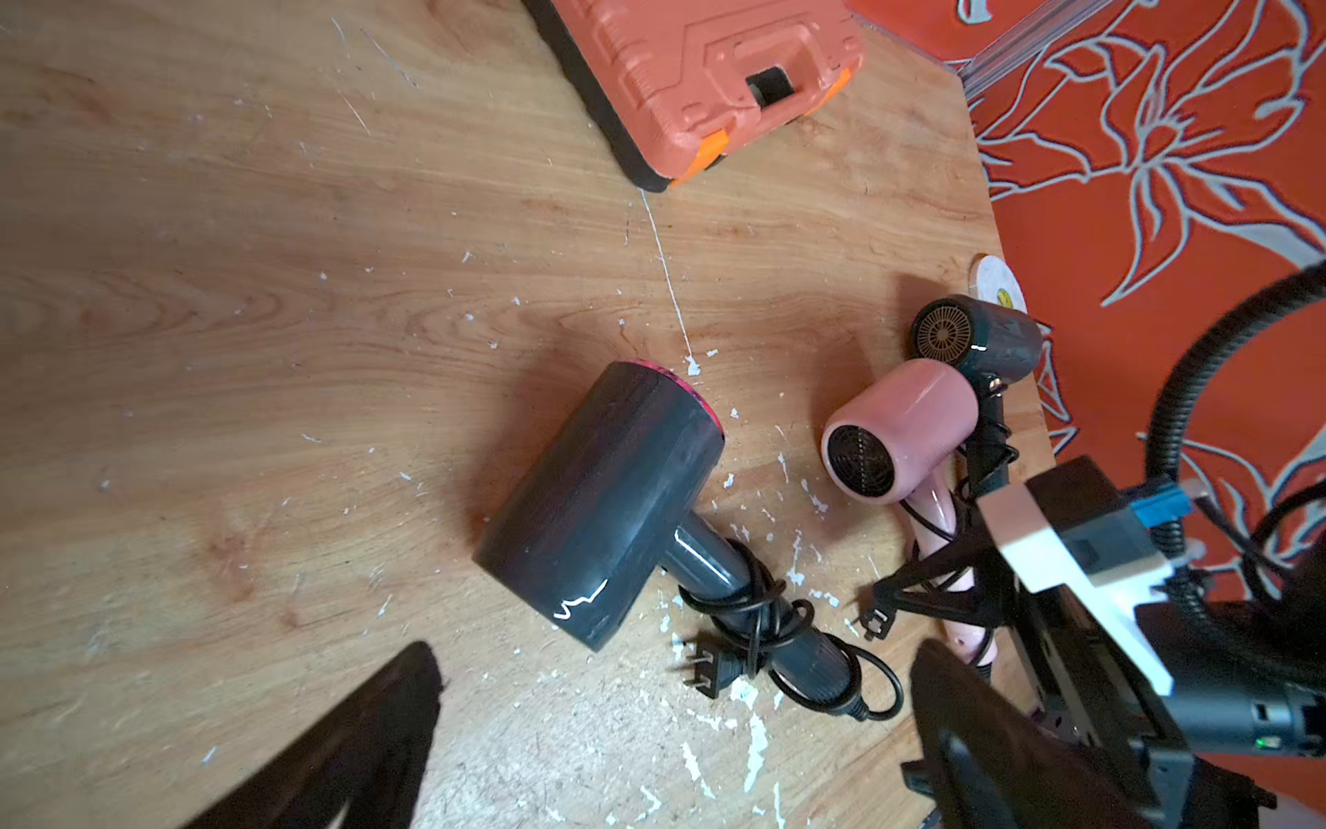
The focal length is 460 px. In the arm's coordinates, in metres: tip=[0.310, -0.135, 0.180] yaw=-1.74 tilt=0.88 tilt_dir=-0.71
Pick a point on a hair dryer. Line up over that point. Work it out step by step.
Hair dryer: pixel (611, 495)
Spot straight below the gripper: (531, 602)
Gap right in the image ≈ 0.029 m
Gap up in the image ≈ 0.038 m
Image right, in the arm's axes = (cos(yaw), sin(yaw)) = (cos(-1.74), sin(-1.74)) = (-0.168, -0.986)
Image up, in the arm's axes = (-sin(yaw), cos(yaw)) = (0.986, -0.168)
Move = gap right × image right + gap up × image up = 0.029 × (-0.168, -0.986) + 0.038 × (0.986, -0.168) = (0.033, -0.035) m
Goal = tip + move = (0.310, -0.135) + (0.033, -0.035) = (0.343, -0.170) m
Length of the move = √(0.033² + (-0.035)²) = 0.048 m
Lined up to begin with (within 0.02 m)? 0.048 ≥ 0.02, so no
